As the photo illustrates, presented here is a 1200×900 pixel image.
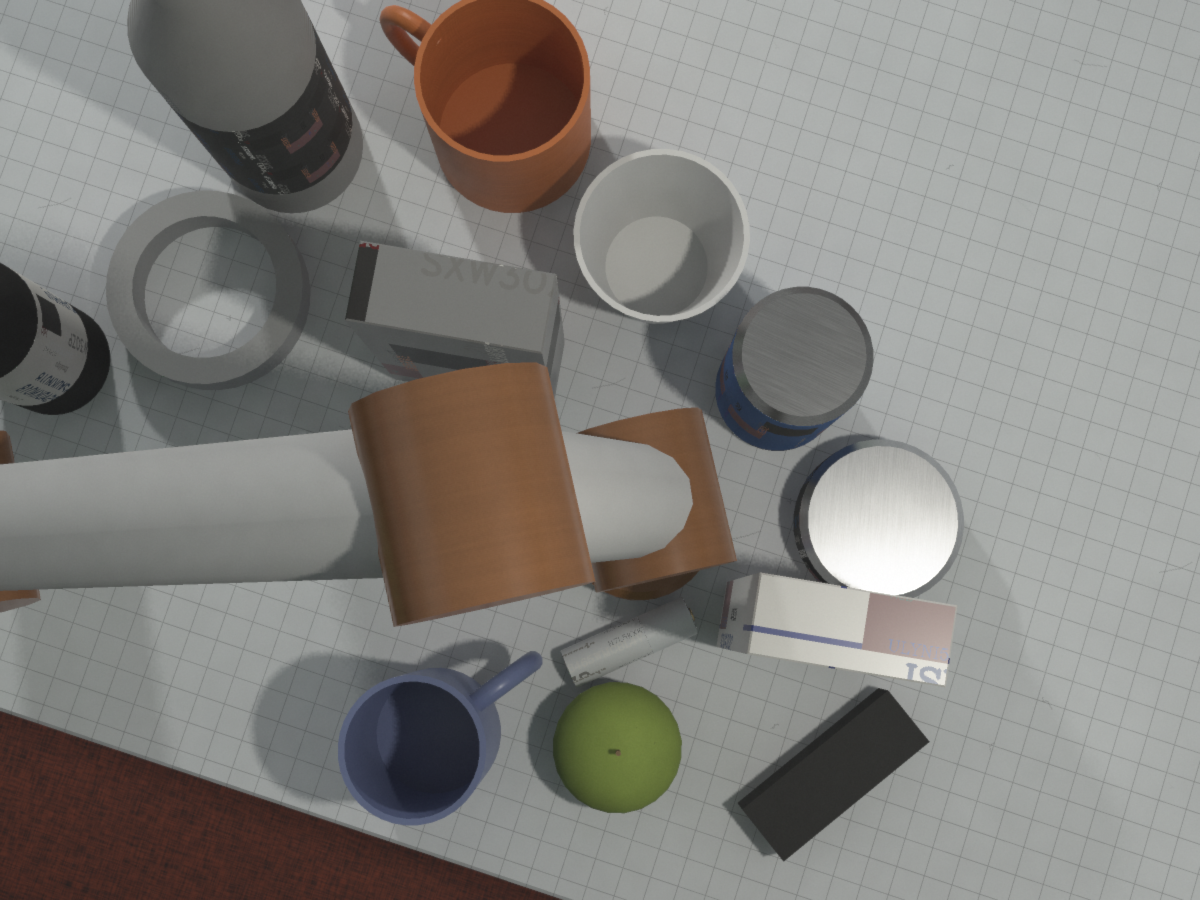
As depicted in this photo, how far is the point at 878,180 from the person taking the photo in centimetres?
89.5

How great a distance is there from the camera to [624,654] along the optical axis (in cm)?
84.8

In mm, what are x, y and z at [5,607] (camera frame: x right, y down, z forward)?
(-227, 60, 625)

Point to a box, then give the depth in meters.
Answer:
[452,313], 0.707 meters

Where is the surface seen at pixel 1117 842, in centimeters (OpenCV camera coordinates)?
(27.1, 20.6, 85.8)

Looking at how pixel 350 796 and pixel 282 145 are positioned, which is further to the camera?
pixel 350 796

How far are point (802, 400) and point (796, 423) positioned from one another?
0.011m

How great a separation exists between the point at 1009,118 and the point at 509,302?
346 mm

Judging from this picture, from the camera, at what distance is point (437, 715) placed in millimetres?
861

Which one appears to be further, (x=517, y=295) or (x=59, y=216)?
(x=59, y=216)

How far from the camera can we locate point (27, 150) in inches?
35.28

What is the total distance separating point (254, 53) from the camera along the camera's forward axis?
2.267ft

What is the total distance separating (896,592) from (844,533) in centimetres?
4.0

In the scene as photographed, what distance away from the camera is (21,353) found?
762mm

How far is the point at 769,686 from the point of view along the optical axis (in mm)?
867

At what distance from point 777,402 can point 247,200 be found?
0.311m

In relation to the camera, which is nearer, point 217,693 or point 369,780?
point 369,780

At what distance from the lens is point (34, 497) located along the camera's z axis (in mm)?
555
